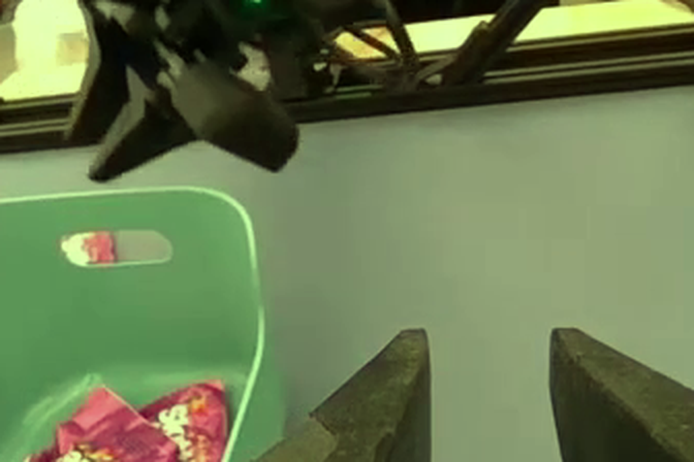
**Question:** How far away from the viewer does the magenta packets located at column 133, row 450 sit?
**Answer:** I'd estimate 13.1 in.

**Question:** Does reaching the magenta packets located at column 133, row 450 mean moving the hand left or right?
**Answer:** Looks like left.

